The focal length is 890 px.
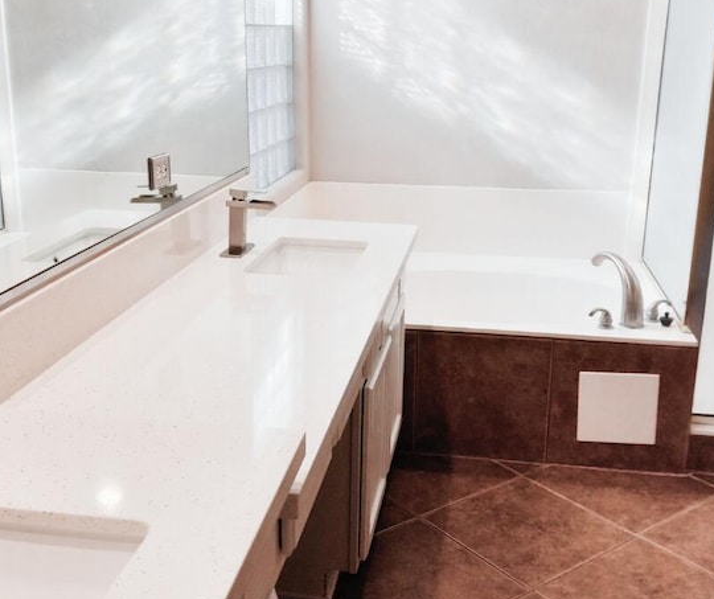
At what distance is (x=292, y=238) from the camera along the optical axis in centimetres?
246

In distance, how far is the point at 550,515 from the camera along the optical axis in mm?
2616

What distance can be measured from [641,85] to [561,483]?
1660 mm

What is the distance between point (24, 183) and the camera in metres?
1.57

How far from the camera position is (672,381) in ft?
9.16

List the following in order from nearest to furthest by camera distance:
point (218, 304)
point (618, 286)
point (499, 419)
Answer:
1. point (218, 304)
2. point (499, 419)
3. point (618, 286)

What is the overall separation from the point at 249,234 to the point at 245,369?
1.03 metres

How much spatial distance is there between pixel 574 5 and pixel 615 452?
1758mm

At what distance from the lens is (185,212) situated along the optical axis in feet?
7.29

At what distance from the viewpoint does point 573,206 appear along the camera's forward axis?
3.68m

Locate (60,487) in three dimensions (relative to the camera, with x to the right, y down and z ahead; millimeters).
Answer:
(-340, 215, 1016)

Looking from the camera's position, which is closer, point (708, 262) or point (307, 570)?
point (307, 570)

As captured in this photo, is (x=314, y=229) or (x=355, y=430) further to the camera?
(x=314, y=229)

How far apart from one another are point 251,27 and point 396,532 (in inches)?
70.1

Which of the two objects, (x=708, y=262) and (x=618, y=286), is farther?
(x=618, y=286)

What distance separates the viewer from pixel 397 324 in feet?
7.91

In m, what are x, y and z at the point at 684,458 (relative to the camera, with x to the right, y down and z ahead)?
(1.04, 0.51, 2.85)

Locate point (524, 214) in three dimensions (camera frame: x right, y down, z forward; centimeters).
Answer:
(70, -35, 373)

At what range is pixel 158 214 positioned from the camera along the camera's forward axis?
2.07 m

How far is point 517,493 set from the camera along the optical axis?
273 centimetres

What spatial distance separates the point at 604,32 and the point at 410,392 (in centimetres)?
167

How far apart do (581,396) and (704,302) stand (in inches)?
18.6

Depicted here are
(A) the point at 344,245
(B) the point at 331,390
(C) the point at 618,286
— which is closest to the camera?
(B) the point at 331,390
